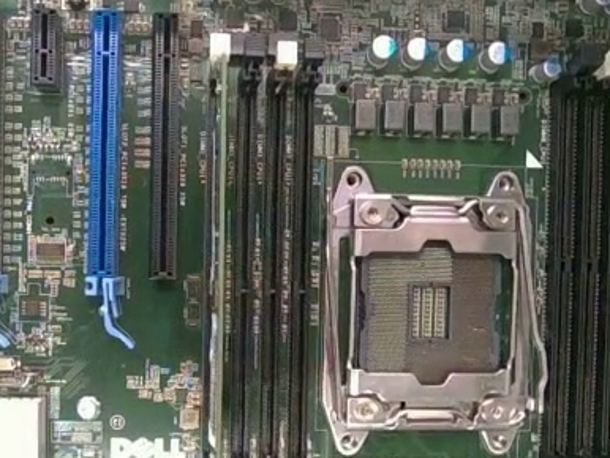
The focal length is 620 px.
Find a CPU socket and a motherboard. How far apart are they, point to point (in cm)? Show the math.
CPU socket: at (433, 346), depth ≈ 22.3 cm
Motherboard: at (169, 196), depth ≈ 21.5 cm
Difference across the image ≈ 10.8 cm
Depth difference = 22.3 - 21.5 = 0.8 cm
Straight-line distance = √(difference across the image² + depth difference²) = √(10.8² + 0.8²) = 10.8 cm
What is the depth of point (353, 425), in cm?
22.0
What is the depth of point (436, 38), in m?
0.223
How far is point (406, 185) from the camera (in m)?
0.224
